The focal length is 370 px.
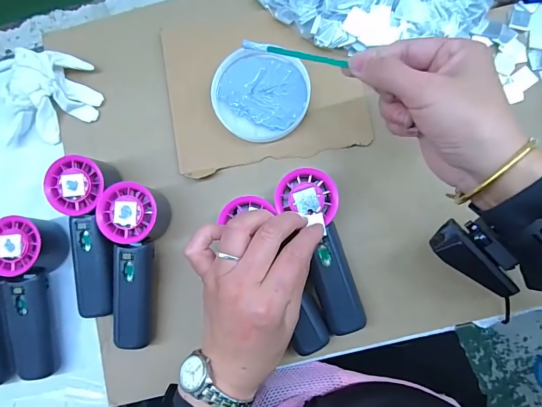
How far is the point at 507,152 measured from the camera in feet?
0.77

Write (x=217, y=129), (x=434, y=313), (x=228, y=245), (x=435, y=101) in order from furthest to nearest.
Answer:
(x=217, y=129)
(x=434, y=313)
(x=228, y=245)
(x=435, y=101)

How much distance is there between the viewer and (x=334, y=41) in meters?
0.39

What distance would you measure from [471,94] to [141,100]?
323 millimetres

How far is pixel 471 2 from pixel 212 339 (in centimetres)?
39.4

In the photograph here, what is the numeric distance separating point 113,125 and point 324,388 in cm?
36.5

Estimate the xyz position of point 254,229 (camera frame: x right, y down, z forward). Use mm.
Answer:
(-13, 20, 287)

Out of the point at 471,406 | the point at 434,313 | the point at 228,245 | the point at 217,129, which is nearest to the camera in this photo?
the point at 228,245

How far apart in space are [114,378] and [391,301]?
0.29 m

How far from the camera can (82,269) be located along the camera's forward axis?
1.187 ft

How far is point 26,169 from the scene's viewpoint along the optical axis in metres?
0.42

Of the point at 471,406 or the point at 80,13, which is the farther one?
the point at 471,406

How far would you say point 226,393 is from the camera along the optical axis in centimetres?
29.1

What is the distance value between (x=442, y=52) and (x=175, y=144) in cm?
26.4

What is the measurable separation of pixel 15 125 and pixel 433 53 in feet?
1.38

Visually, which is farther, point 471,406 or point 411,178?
point 471,406

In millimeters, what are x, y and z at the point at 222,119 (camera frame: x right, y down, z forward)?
(-51, -89, 393)

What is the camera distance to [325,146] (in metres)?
0.39

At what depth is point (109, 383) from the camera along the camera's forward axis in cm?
37.5

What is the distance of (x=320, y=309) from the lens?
0.34 metres

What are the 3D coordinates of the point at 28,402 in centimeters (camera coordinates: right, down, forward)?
(-25.4, 20.8, 38.8)

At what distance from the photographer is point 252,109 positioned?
39.5cm

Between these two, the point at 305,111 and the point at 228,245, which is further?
the point at 305,111
